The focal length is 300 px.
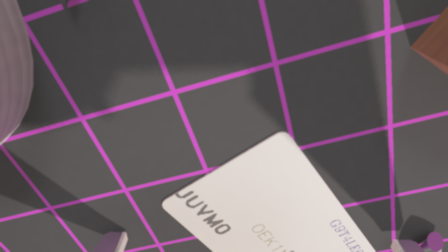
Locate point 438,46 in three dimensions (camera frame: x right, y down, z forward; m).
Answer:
(0.053, -0.020, 0.075)

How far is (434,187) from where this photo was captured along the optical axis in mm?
109

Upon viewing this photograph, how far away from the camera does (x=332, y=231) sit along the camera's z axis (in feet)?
0.391

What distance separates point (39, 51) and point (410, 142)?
0.381 feet

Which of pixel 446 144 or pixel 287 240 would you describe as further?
pixel 287 240

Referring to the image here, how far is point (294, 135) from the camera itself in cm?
9.8

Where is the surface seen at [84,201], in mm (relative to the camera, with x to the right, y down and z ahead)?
(-51, 28, 112)

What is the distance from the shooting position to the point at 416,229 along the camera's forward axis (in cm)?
12.0

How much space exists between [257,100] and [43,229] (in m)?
0.099

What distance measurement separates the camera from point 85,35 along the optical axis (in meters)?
0.082

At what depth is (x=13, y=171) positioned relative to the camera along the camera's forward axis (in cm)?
10.5

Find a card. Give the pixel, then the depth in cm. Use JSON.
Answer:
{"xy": [266, 205], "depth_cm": 11.2}

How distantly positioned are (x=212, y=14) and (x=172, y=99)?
2.7 cm

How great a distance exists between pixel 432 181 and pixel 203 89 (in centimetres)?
8.7

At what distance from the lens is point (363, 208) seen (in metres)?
0.114

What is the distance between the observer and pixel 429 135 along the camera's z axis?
3.87 inches
